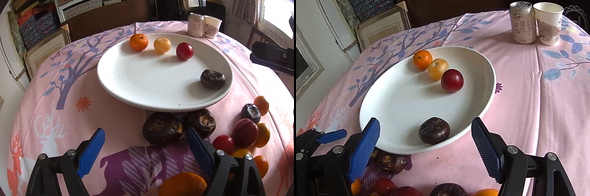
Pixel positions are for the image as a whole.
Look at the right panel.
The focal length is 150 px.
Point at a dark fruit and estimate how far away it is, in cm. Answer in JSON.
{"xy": [434, 131], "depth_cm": 18.1}
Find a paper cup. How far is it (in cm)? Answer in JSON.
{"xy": [548, 23], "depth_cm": 21.2}
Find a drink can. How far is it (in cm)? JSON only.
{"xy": [522, 23], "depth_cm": 25.8}
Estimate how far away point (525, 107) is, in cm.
18.2
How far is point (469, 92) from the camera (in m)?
0.244
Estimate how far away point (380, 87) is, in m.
0.333
